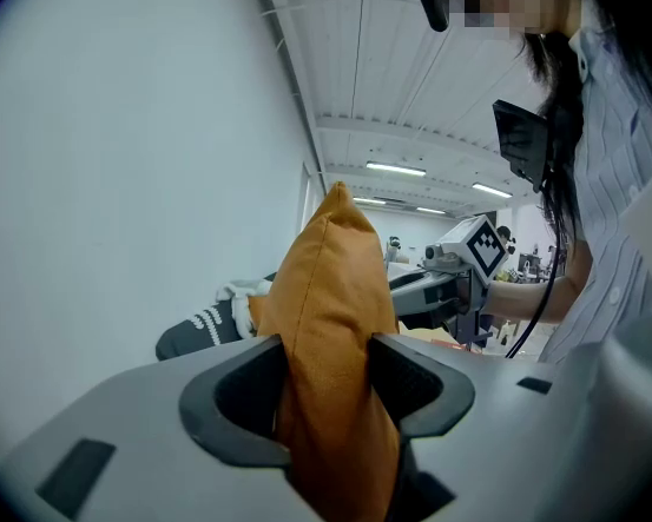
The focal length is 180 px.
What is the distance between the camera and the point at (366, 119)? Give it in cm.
about 210.0 cm

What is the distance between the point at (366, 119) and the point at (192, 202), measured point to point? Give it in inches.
about 101.8 in

